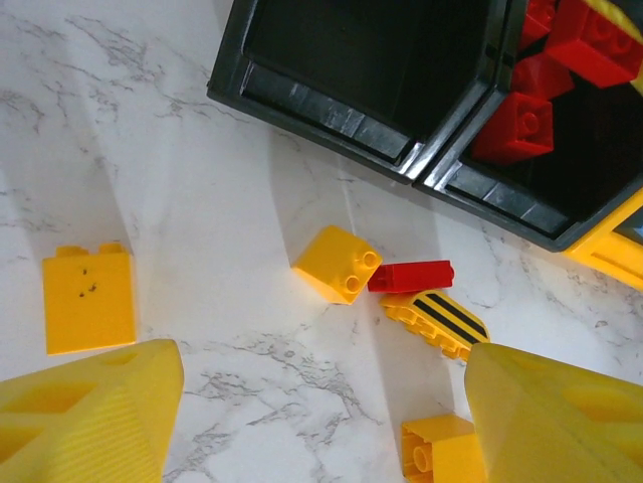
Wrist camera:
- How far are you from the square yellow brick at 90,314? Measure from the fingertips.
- 11.3 centimeters
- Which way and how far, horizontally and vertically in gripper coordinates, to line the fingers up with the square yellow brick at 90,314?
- 9.5 centimeters left; 3.2 centimeters down
